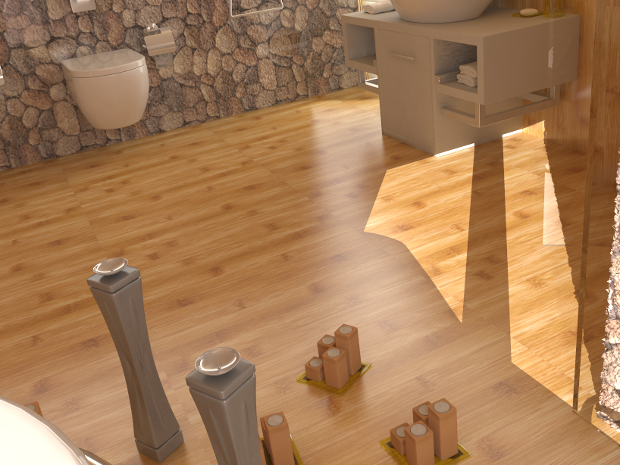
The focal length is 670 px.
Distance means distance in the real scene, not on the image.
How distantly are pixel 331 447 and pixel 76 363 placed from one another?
82cm

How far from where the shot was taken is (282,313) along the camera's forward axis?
79.1 inches

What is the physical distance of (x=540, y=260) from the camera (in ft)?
6.91

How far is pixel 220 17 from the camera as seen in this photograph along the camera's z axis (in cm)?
384

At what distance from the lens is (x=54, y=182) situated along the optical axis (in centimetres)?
337

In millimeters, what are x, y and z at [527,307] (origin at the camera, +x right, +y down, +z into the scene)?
(613, 212, 1880)

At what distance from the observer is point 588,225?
1.28m

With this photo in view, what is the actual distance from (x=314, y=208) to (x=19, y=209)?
140 cm

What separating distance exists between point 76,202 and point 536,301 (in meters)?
2.09

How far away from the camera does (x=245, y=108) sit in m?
4.10

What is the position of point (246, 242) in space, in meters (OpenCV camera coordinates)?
(-0.23, 0.04, 2.48)

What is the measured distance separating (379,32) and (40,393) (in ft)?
7.27

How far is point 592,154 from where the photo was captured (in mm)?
1223

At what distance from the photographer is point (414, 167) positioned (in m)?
2.96

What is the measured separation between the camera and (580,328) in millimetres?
1389

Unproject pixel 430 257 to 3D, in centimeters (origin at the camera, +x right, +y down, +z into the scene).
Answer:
(40, 8, 221)

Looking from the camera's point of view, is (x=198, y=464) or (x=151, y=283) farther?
(x=151, y=283)

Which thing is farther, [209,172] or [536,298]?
[209,172]

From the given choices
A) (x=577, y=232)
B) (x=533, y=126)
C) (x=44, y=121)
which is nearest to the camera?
(x=577, y=232)

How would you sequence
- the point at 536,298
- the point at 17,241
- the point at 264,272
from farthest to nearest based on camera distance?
the point at 17,241, the point at 264,272, the point at 536,298

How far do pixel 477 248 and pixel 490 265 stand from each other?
4.7 inches

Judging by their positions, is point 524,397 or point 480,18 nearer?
point 524,397

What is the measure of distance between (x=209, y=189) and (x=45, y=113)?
122 cm
